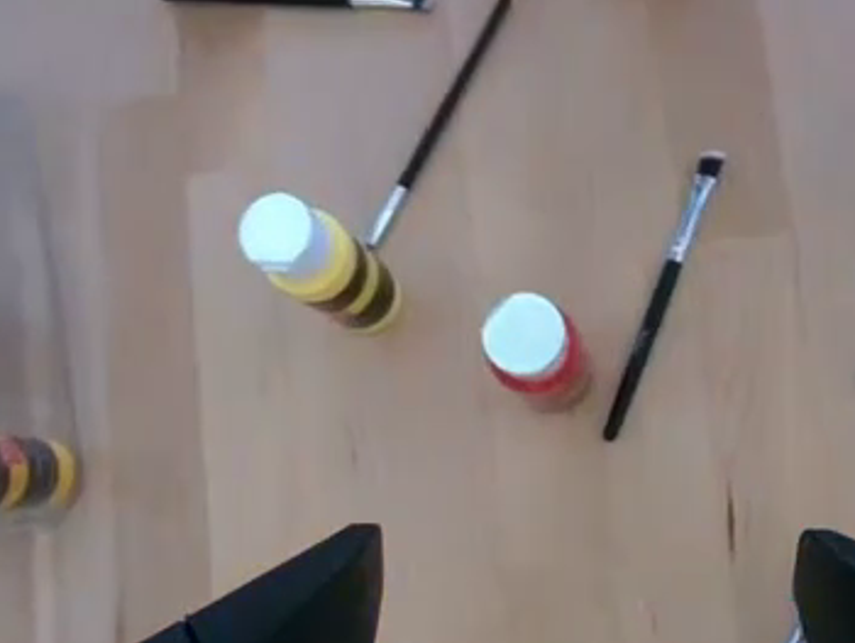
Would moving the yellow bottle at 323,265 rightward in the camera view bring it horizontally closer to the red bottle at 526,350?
yes
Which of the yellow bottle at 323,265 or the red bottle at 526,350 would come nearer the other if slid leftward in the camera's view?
the red bottle
